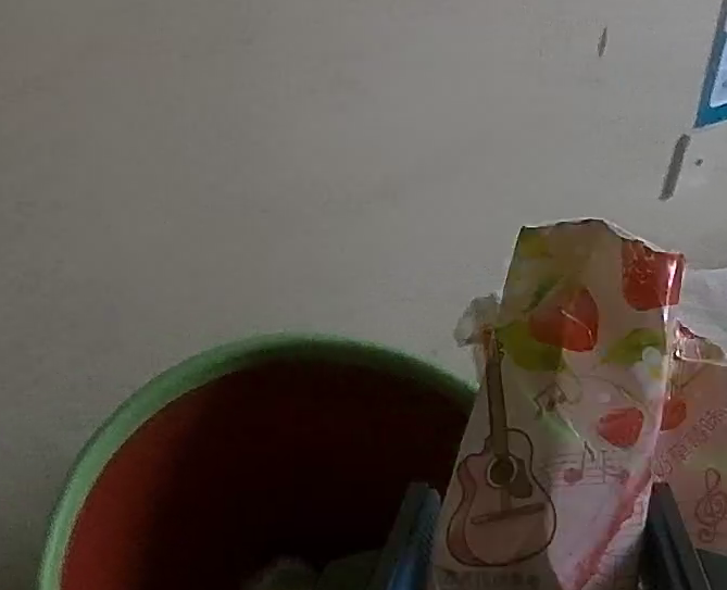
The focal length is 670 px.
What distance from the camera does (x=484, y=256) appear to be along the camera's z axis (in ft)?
1.98

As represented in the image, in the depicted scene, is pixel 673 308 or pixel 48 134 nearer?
pixel 673 308

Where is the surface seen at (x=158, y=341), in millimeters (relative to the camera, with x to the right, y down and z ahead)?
(-144, 30, 449)

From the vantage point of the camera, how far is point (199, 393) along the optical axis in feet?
1.06

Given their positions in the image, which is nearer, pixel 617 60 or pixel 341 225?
pixel 341 225

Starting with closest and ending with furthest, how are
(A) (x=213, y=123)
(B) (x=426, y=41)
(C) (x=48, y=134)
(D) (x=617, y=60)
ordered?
(C) (x=48, y=134), (A) (x=213, y=123), (B) (x=426, y=41), (D) (x=617, y=60)

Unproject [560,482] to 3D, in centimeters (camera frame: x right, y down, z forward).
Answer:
(2.9, 2.9, 9.5)

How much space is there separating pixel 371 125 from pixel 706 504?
14.92 inches

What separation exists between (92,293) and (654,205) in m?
0.62

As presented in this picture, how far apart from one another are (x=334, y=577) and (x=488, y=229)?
52.0 cm

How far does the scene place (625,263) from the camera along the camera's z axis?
11.1cm

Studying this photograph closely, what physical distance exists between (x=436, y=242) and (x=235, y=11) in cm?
27.3

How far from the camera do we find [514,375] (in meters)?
0.11

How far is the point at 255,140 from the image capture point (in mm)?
411

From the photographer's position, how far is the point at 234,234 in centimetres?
44.1

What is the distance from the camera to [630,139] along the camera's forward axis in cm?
63.0

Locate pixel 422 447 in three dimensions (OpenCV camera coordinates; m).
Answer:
(0.028, 0.075, 0.323)

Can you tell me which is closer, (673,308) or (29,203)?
(673,308)

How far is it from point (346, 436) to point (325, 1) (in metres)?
0.25

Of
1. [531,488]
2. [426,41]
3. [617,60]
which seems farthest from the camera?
[617,60]

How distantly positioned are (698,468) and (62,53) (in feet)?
1.12

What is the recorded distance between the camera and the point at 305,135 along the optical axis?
43.0cm

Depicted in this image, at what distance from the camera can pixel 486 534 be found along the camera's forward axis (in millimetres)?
97
